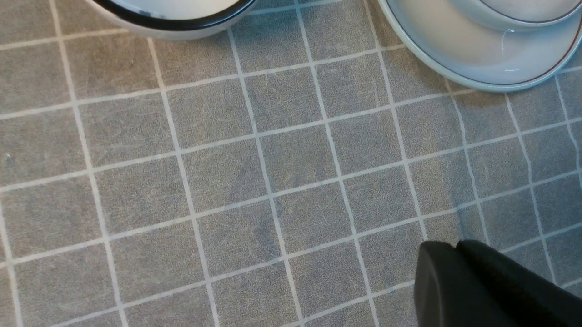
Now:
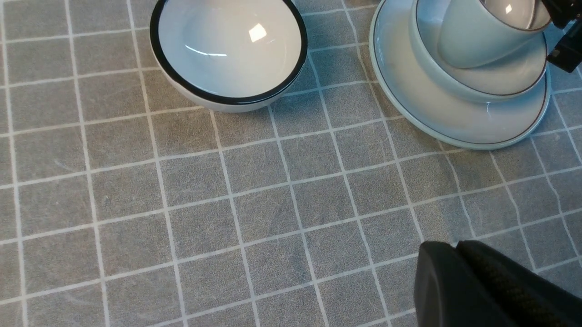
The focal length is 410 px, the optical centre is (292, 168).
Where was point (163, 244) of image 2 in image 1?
[89, 215]
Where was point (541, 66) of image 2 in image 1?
out of view
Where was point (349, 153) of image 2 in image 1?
[333, 95]
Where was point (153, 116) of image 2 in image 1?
[67, 42]
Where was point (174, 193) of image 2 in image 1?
[100, 149]
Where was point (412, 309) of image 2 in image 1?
[398, 285]
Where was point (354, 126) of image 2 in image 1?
[341, 59]
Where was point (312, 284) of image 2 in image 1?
[281, 260]
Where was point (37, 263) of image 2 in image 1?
out of view
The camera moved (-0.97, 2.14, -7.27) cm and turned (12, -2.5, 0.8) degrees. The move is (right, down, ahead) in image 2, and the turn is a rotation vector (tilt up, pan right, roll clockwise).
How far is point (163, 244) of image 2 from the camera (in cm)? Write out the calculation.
Match in image 1: (89, 215)
Lens distortion: small
With the camera's turn undone = (89, 215) rotated by (-12, 2.5, -0.8) degrees = (103, 306)
Disparity in y = 306 − 244 = 62 px
Pixels from centre = 306 − 168 = 138 px
Depth = (focal length × move down − pixels from centre × move ahead) ÷ disparity = (410 × 2.14 − 138 × (-7.27)) ÷ 62 = (877.4 − (-1003.26)) ÷ 62 = 1880.66 ÷ 62 = 30.3 cm
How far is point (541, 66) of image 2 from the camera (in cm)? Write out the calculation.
Match in image 1: out of view, so can't triangulate
Estimated depth ≈ 34.8 cm
